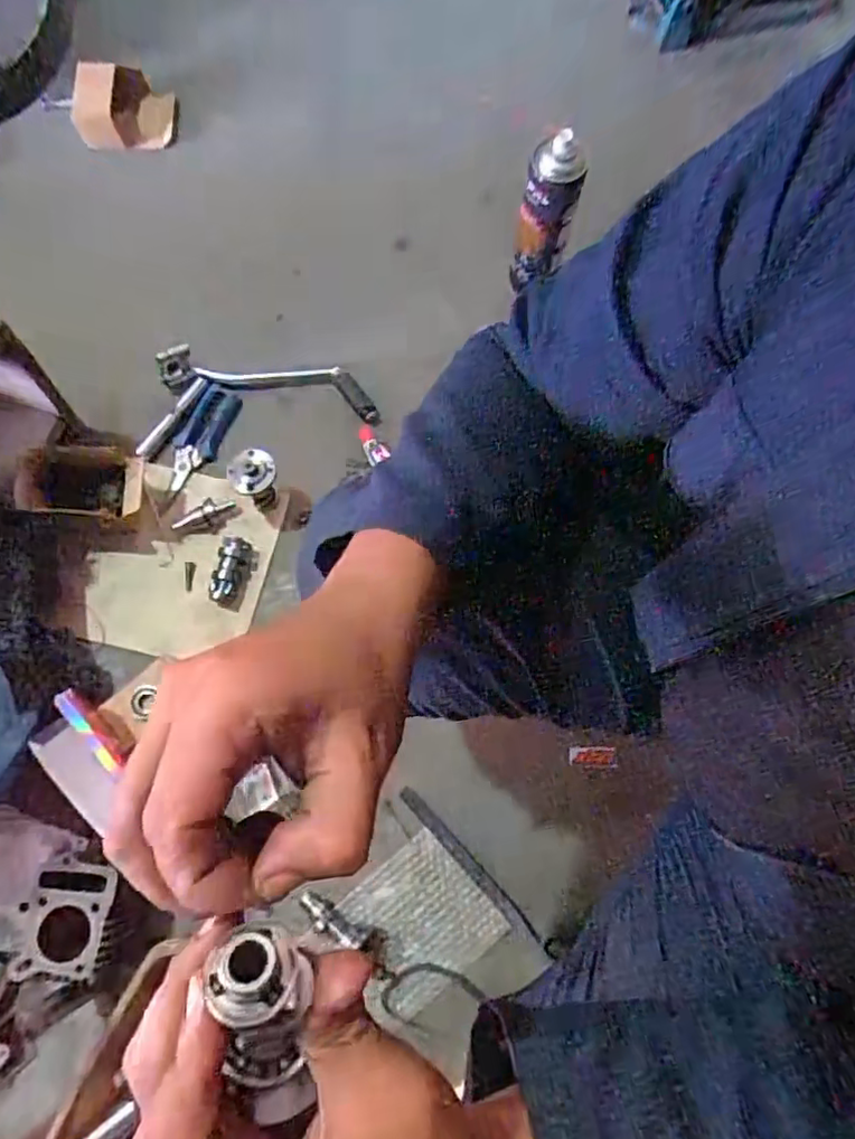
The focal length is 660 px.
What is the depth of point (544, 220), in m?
0.777
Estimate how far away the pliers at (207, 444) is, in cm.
85.2
